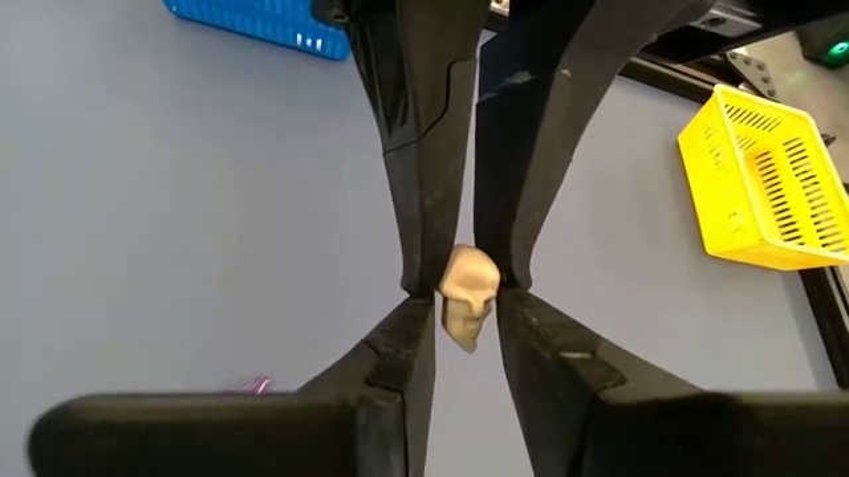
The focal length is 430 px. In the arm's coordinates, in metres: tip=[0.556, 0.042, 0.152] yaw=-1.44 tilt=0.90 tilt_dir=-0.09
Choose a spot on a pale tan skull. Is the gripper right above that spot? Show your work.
Pale tan skull: pixel (467, 294)
Where the gripper would land: (466, 311)
Error right in the image ≈ -0.004 m
Error up in the image ≈ 0.001 m
Image right, in the arm's axes = (cos(yaw), sin(yaw)) = (cos(-1.44), sin(-1.44)) = (0.130, -0.991)
Image up, in the arm's axes = (-sin(yaw), cos(yaw)) = (0.991, 0.130)
Move = error right * image right + error up * image up = -0.004 * (0.130, -0.991) + 0.001 * (0.991, 0.130) = (0.000, 0.004) m
Target = tip + move = (0.556, 0.042) + (0.000, 0.004) = (0.556, 0.046) m
Length of the move = sqrt(0.000^2 + 0.004^2) = 0.004 m
Lined up (within 0.02 m)? 0.004 < 0.02, so yes
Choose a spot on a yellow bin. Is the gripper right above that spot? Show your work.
Yellow bin: pixel (776, 174)
Where the gripper would land: (466, 311)
Error right in the image ≈ 0.371 m
Error up in the image ≈ 0.215 m
Image right, in the arm's axes = (cos(yaw), sin(yaw)) = (cos(-1.44), sin(-1.44)) = (0.130, -0.991)
Image up, in the arm's axes = (-sin(yaw), cos(yaw)) = (0.991, 0.130)
Move = error right * image right + error up * image up = 0.371 * (0.130, -0.991) + 0.215 * (0.991, 0.130) = (0.261, -0.340) m
Target = tip + move = (0.556, 0.042) + (0.261, -0.340) = (0.817, -0.298) m
Length of the move = sqrt(0.261^2 + (-0.340)^2) = 0.429 m
Lined up (within 0.02 m)? 0.429 >= 0.02, so no
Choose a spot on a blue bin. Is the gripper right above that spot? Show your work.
Blue bin: pixel (267, 25)
Where the gripper would land: (466, 311)
Error right in the image ≈ -0.095 m
Error up in the image ≈ 0.239 m
Image right, in the arm's axes = (cos(yaw), sin(yaw)) = (cos(-1.44), sin(-1.44)) = (0.130, -0.991)
Image up, in the arm's axes = (-sin(yaw), cos(yaw)) = (0.991, 0.130)
Move = error right * image right + error up * image up = -0.095 * (0.130, -0.991) + 0.239 * (0.991, 0.130) = (0.224, 0.125) m
Target = tip + move = (0.556, 0.042) + (0.224, 0.125) = (0.780, 0.167) m
Length of the move = sqrt(0.224^2 + 0.125^2) = 0.257 m
Lined up (within 0.02 m)? 0.257 >= 0.02, so no
